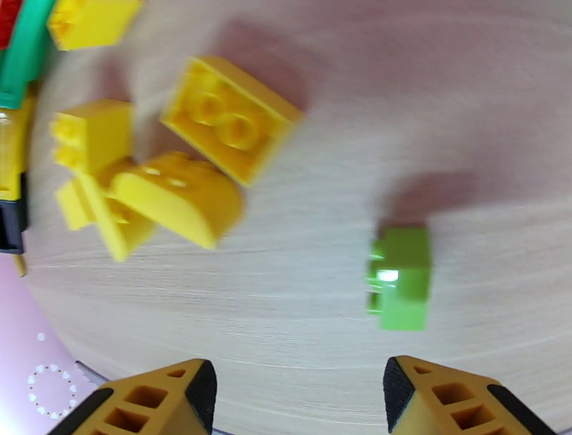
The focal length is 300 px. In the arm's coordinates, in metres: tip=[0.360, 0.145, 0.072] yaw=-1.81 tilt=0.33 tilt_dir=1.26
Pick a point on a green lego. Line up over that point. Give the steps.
Green lego: at (400, 259)
Spot straight below the gripper: (343, 271)
Error right in the image ≈ 0.024 m
Error up in the image ≈ 0.027 m
Image right, in the arm's axes = (cos(yaw), sin(yaw)) = (cos(-1.81), sin(-1.81)) = (-0.237, -0.972)
Image up, in the arm's axes = (-sin(yaw), cos(yaw)) = (0.972, -0.237)
Move = error right × image right + error up × image up = 0.024 × (-0.237, -0.972) + 0.027 × (0.972, -0.237) = (0.021, -0.030) m
Target = tip + move = (0.360, 0.145) + (0.021, -0.030) = (0.381, 0.115) m
Length of the move = √(0.021² + (-0.030)²) = 0.037 m
Lined up already (within 0.02 m)? 0.037 ≥ 0.02, so no
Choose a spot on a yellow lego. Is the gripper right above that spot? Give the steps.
Yellow lego: at (227, 115)
Spot straight below the gripper: (343, 271)
Error right in the image ≈ -0.042 m
Error up in the image ≈ 0.075 m
Image right, in the arm's axes = (cos(yaw), sin(yaw)) = (cos(-1.81), sin(-1.81)) = (-0.237, -0.972)
Image up, in the arm's axes = (-sin(yaw), cos(yaw)) = (0.972, -0.237)
Move = error right × image right + error up × image up = -0.042 × (-0.237, -0.972) + 0.075 × (0.972, -0.237) = (0.083, 0.023) m
Target = tip + move = (0.360, 0.145) + (0.083, 0.023) = (0.443, 0.168) m
Length of the move = √(0.083² + 0.023²) = 0.086 m
Lined up (within 0.02 m)? 0.086 ≥ 0.02, so no
